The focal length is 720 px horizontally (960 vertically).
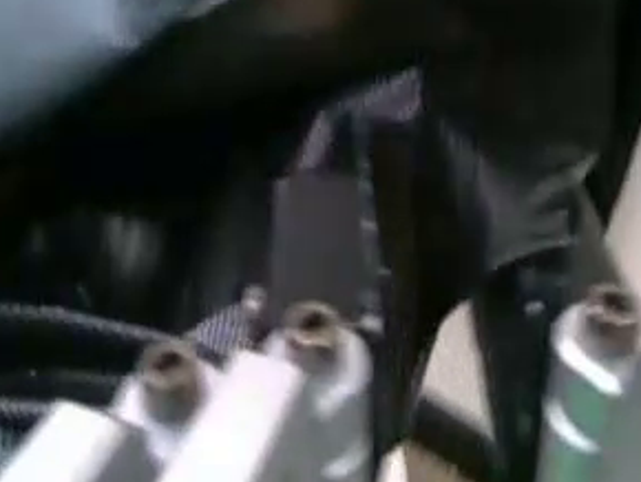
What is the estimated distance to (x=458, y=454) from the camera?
2.088ft

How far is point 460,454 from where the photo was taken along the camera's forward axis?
633mm

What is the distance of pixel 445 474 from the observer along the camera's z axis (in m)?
0.657

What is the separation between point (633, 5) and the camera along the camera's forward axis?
0.356m

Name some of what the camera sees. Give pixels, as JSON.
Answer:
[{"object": "bag", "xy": [186, 38]}]
